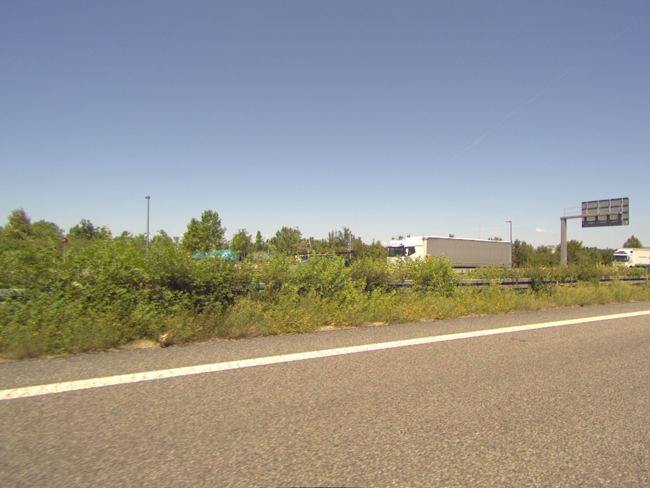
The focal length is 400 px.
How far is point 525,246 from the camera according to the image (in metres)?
71.1

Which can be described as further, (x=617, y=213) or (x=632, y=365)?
(x=617, y=213)

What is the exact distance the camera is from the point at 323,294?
28.0 ft

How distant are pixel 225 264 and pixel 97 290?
6.99 ft

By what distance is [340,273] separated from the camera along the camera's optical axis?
28.6 feet

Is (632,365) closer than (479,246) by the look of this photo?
Yes

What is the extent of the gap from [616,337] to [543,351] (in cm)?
210

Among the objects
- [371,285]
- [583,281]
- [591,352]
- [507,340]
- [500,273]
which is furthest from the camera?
[583,281]

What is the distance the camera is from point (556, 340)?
668 centimetres

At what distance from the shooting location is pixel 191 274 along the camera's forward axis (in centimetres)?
745

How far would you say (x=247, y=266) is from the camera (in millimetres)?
8163

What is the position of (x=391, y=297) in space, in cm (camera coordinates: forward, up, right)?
(909, -117, 150)

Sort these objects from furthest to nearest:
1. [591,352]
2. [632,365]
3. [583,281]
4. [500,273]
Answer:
[583,281] → [500,273] → [591,352] → [632,365]

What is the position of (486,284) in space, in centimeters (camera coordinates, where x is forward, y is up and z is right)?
(1083, -106, 437)

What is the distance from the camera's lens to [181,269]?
7.16 metres

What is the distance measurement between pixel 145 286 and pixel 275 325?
2.31 metres

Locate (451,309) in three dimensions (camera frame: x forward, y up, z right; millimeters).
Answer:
(9174, -1443, 2907)

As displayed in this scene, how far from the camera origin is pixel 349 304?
8.05m

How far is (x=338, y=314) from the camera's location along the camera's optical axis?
786 cm

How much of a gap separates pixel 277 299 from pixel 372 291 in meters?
2.26

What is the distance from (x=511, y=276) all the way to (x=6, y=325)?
12.4 meters

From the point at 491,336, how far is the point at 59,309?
697 centimetres

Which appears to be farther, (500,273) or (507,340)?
(500,273)
